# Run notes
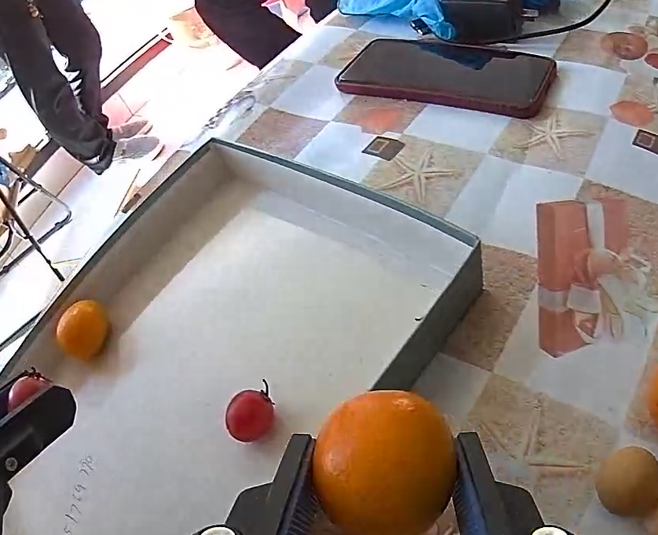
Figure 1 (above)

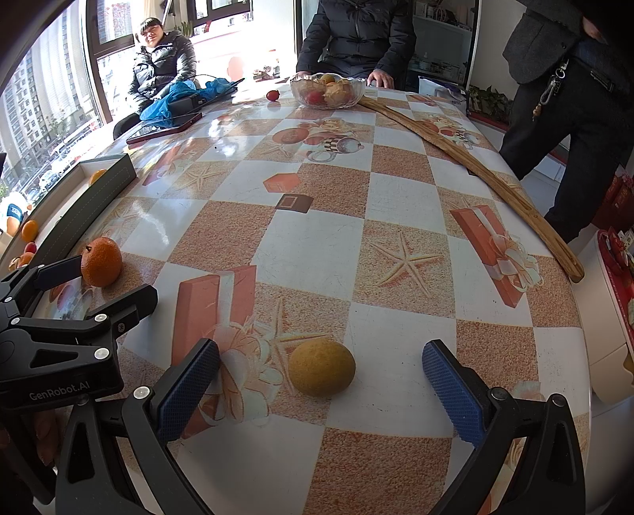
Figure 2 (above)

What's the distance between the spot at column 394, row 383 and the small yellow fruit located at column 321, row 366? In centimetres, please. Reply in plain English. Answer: The distance of the spot at column 394, row 383 from the small yellow fruit located at column 321, row 366 is about 4.1 centimetres.
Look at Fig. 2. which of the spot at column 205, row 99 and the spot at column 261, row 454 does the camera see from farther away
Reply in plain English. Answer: Out of the spot at column 205, row 99 and the spot at column 261, row 454, the one further from the camera is the spot at column 205, row 99.
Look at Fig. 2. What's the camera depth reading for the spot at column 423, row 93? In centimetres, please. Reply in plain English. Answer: The spot at column 423, row 93 appears at a camera distance of 116.2 centimetres.
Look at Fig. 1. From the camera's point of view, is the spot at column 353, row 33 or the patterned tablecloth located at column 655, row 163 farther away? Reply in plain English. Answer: Looking at the patterned tablecloth located at column 655, row 163 and the spot at column 353, row 33, the one further back is the spot at column 353, row 33.
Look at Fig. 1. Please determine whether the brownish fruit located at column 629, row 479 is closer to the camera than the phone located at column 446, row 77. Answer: yes
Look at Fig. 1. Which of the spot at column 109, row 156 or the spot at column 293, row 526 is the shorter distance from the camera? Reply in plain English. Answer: Between the spot at column 109, row 156 and the spot at column 293, row 526, the one more in the foreground is the spot at column 293, row 526.
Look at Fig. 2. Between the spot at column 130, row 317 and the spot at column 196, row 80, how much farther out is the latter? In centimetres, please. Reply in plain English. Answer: The front-to-back separation from the spot at column 130, row 317 back to the spot at column 196, row 80 is 92.3 centimetres.
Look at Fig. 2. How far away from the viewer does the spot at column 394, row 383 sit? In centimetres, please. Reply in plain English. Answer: The camera is separated from the spot at column 394, row 383 by 10.3 centimetres.
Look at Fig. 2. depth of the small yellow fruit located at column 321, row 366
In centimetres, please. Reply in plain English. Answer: From where the picture was taken, the small yellow fruit located at column 321, row 366 is about 9.0 centimetres away.
